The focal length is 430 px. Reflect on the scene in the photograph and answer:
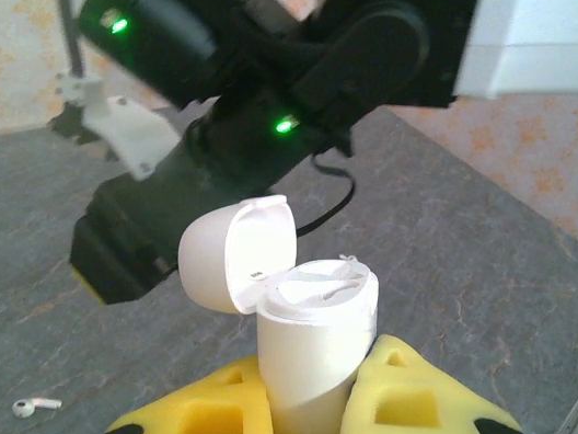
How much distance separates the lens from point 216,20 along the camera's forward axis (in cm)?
18.8

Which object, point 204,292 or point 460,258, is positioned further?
point 460,258

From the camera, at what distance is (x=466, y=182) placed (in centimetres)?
75.5

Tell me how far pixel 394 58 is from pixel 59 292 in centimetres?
40.9

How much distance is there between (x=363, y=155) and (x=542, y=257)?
326mm

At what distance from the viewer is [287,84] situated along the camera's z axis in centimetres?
19.3

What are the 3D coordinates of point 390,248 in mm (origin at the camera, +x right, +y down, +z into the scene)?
(139, 43, 586)

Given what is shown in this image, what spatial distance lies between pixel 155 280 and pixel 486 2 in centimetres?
21.7

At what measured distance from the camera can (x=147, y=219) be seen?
0.244 meters

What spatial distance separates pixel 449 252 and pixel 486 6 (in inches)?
19.06

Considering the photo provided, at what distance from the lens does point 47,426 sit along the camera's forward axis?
1.145 feet

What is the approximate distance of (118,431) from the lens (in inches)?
2.46

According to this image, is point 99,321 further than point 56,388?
Yes

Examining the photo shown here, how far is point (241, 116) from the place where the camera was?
0.213 m

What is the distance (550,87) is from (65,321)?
1.421ft

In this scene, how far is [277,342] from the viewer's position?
7.1 cm

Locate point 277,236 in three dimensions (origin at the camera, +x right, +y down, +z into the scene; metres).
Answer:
(-0.003, 0.005, 0.104)

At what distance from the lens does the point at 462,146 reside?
33.84 inches

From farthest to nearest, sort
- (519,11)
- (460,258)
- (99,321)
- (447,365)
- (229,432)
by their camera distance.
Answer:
(460,258), (447,365), (99,321), (519,11), (229,432)

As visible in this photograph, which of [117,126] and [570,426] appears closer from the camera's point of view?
[117,126]

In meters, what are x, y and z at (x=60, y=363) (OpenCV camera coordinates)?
(-0.202, 0.130, 0.387)

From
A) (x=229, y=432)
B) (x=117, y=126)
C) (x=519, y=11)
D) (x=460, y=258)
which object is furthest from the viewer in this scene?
(x=460, y=258)

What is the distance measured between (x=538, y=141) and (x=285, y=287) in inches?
31.92
